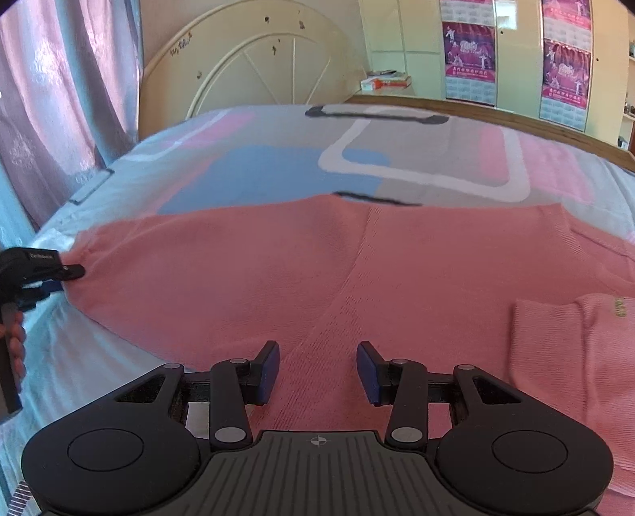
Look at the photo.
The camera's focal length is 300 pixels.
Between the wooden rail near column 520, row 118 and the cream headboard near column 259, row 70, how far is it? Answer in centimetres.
about 149.0 cm
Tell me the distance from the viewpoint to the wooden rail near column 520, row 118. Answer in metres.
about 1.365 m
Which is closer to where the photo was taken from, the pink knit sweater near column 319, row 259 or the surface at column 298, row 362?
the surface at column 298, row 362
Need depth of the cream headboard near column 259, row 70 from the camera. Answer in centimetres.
about 112.1 cm
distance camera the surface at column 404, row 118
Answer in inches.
about 16.5 in
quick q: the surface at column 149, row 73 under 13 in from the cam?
no
